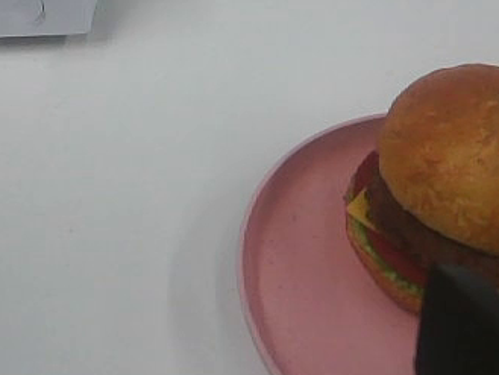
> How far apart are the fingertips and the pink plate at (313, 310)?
It's 0.26 m.
